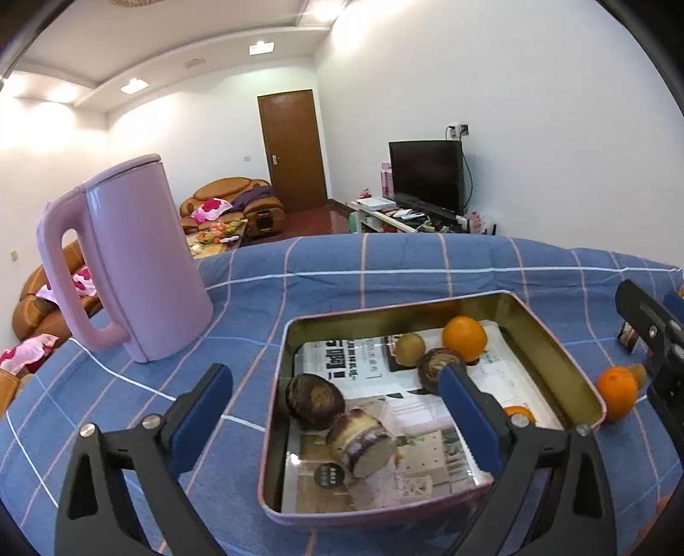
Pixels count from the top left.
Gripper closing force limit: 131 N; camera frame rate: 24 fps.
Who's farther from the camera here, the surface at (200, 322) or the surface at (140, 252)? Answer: surface at (200, 322)
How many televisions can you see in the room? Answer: There is one television.
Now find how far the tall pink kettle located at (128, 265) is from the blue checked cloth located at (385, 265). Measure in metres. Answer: 0.266
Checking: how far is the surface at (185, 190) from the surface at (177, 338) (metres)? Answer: 4.081
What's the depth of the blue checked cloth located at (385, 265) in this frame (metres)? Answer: 0.270
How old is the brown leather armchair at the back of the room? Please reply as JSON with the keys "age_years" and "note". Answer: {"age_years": null, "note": "The armchair's age can't be told from the photo."}
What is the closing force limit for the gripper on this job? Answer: 131 N
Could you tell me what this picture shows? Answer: A robot or hand-held gripper is over a table with a blue checked cloth, where a rectangular tin lined with newspaper holds orange fruit and brownish round pieces beside a tall pink pitcher-like vessel, with a living room behind.
